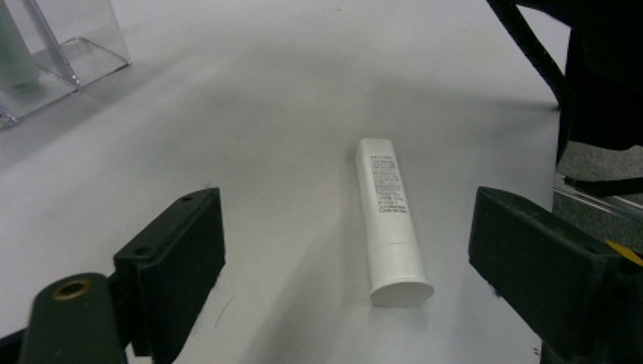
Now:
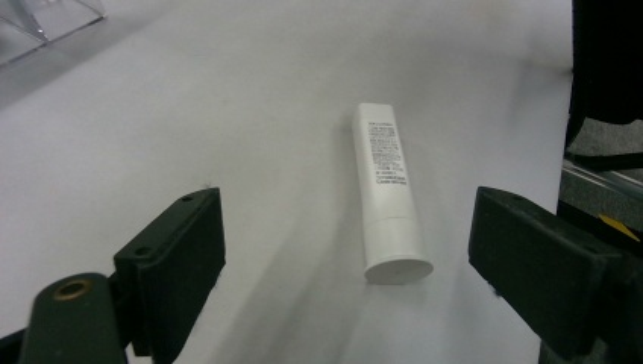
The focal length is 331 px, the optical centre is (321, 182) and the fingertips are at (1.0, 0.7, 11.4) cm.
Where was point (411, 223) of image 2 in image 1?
[413, 249]
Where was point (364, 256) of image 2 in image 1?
[370, 279]
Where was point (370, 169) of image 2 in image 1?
[373, 198]
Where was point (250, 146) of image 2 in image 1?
[261, 177]
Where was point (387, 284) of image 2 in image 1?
[391, 307]
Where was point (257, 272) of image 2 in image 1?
[269, 295]
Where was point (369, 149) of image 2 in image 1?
[371, 180]
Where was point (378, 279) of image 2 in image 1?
[383, 302]
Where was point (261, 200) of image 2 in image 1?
[272, 228]
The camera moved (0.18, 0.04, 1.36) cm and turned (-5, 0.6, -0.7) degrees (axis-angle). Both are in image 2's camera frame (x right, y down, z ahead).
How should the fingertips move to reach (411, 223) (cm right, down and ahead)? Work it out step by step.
In image 1: (413, 249)
Lens distortion: small
Without the rotation = (413, 249) rotated by (5, -0.6, 0.7) degrees = (407, 220)
Disparity in x = 407 - 411 = -4 px, too small to triangulate
Depth by eye ≈ 13.0 cm
Right of the camera = (x - centre x) × depth / focal length = (411 - 321) × 13.0 / 331 = 3.5 cm
Down from the camera = (y - centre y) × depth / focal length = (223 - 182) × 13.0 / 331 = 1.6 cm
Offset = (right, down, depth) - fingertips = (3.5, 1.6, 13.0) - (1.0, 0.7, 11.4) = (2.5, 0.9, 1.6) cm
Between the fingers? maybe
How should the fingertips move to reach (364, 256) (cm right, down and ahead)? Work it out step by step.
In image 1: (370, 279)
Lens distortion: small
Without the rotation = (370, 279) rotated by (5, -0.6, 0.7) degrees = (364, 249)
Disparity in y = 249 - 256 = -7 px, too small to triangulate
Depth by eye ≈ 13.2 cm
Right of the camera = (x - centre x) × depth / focal length = (364 - 321) × 13.2 / 331 = 1.7 cm
Down from the camera = (y - centre y) × depth / focal length = (256 - 182) × 13.2 / 331 = 3.0 cm
Offset = (right, down, depth) - fingertips = (1.7, 3.0, 13.2) - (1.0, 0.7, 11.4) = (0.7, 2.3, 1.8) cm
Between the fingers? no
